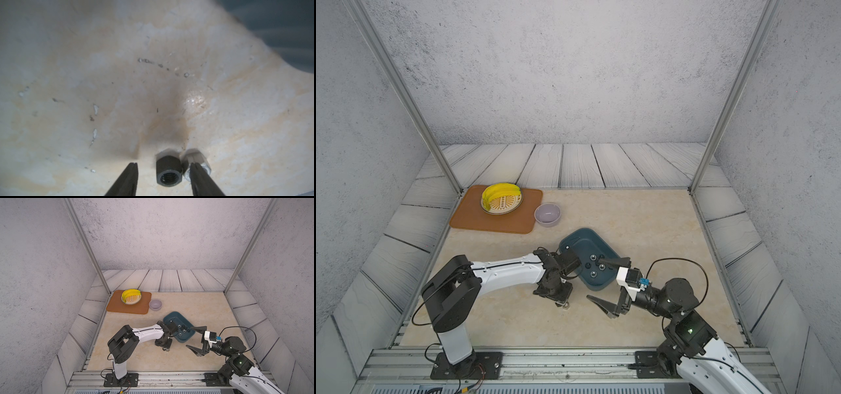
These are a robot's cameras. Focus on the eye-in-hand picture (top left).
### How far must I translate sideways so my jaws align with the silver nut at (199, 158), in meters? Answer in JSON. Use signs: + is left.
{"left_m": -0.035}

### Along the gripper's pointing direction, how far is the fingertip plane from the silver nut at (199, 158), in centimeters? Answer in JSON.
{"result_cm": 0.6}

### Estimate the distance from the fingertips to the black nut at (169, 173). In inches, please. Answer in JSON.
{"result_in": 0.5}

